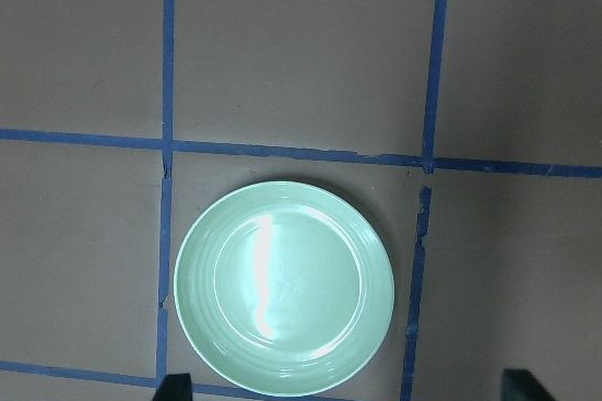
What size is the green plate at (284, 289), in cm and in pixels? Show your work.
True size ≈ 20.6 cm
Opposite edges: (174, 289), (393, 289)
Size in the image = 393 - 174 = 219 px
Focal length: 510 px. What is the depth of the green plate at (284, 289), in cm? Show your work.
Depth = focal length × true size / size in the image = 510 × 20.6 / 219 = 48.0 cm
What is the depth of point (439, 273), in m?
0.472
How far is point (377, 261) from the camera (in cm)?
46.7
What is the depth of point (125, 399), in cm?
52.2
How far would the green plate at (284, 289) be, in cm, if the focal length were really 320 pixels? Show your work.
Depth = focal length × true size / size in the image = 320 × 20.6 / 219 = 30.1 cm
